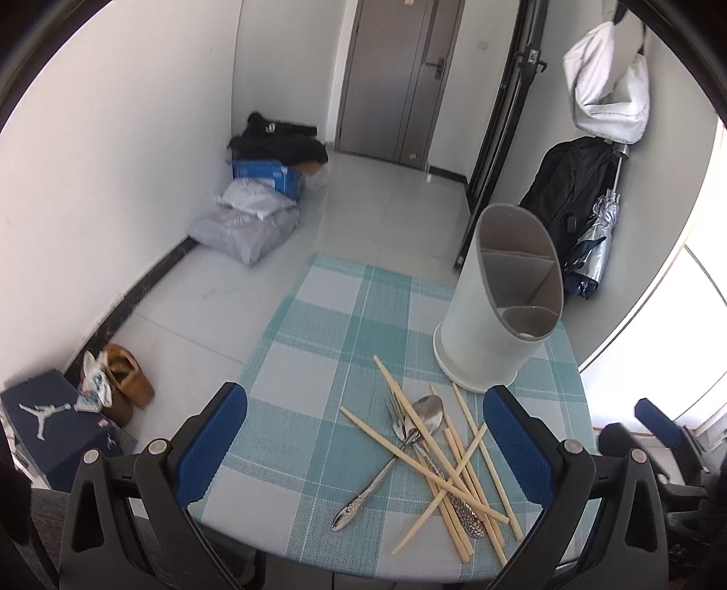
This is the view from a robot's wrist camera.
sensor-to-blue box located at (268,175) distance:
43.9 inches
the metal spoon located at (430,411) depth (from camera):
10.3 inches
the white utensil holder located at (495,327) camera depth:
8.1 inches
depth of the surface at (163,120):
23.3 inches
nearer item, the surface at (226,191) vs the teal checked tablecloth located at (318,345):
the teal checked tablecloth located at (318,345)
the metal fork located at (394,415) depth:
10.2 inches
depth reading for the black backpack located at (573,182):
13.9 inches
